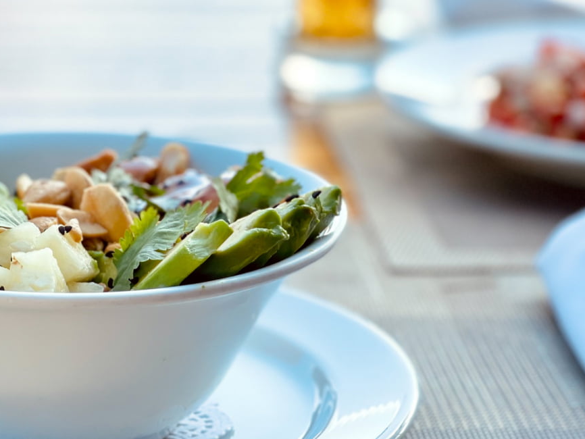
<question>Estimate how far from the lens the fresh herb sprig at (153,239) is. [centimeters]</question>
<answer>Depth: 45.8 cm.</answer>
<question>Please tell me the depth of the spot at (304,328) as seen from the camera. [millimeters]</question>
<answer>It's about 552 mm away.</answer>
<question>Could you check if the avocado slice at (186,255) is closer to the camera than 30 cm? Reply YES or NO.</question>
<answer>NO</answer>
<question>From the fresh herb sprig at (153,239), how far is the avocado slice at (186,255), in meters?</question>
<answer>Roughly 0.021 m in a straight line.</answer>
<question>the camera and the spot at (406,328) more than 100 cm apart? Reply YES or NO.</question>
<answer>NO</answer>
